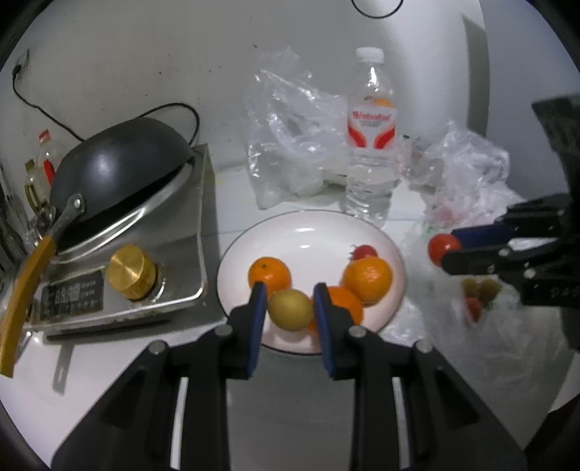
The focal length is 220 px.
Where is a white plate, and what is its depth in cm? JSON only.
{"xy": [300, 232], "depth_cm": 26.4}
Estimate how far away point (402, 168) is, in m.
0.343
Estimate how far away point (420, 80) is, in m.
0.492
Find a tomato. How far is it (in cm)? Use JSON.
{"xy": [443, 247], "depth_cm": 13.2}
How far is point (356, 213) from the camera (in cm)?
27.6
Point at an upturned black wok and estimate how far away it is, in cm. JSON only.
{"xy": [120, 163], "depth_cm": 21.8}
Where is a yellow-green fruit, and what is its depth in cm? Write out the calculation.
Position in the image: (290, 308)
Edge pixels: (290, 288), (290, 332)
Apparent size = 332 - 288 = 44 px
True size: about 2.4 cm
Depth = focal length * true size / apparent size = 220 * 2.4 / 44 = 12.0 cm
